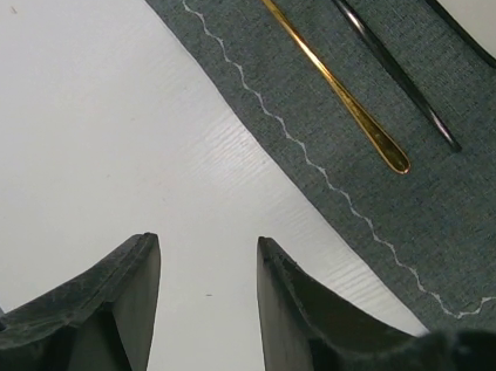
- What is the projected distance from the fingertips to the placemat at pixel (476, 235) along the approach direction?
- Roughly 7.9 cm.
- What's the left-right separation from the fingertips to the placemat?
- Roughly 16.4 cm right for the placemat.
